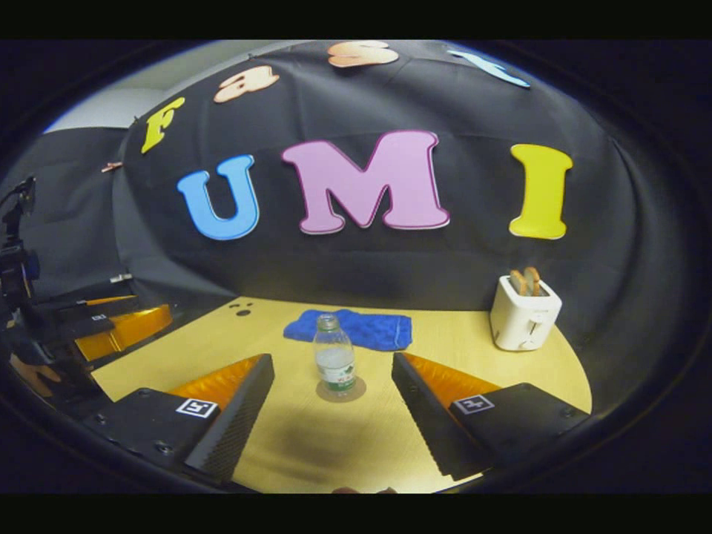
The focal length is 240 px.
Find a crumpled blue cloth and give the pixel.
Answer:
[351,328]

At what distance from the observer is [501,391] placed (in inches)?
3.16

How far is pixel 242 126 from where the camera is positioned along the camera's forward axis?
57.0 centimetres

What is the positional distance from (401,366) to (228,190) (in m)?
0.77

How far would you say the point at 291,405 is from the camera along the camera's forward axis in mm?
399

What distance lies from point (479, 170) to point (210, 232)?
85.5cm

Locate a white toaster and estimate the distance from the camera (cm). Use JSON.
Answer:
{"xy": [523, 315], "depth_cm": 44.7}

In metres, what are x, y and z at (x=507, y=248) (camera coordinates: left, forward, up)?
(-0.417, 0.574, 0.069)

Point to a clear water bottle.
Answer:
(334, 360)

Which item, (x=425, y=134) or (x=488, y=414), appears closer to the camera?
(x=488, y=414)

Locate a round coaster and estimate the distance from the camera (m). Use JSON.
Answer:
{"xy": [345, 397], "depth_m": 0.418}

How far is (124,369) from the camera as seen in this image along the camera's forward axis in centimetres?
44.2

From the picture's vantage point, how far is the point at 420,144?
519 millimetres

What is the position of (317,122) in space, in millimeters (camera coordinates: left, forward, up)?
(85, 540, 443)

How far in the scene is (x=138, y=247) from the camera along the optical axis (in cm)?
77.0

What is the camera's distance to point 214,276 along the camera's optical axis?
840 millimetres

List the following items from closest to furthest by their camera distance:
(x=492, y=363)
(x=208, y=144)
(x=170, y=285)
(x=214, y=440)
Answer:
1. (x=214, y=440)
2. (x=492, y=363)
3. (x=208, y=144)
4. (x=170, y=285)

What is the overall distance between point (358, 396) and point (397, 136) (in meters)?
0.67

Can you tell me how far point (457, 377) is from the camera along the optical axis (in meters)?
0.11

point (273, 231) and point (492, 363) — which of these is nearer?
point (492, 363)

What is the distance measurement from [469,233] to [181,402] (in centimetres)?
66.2
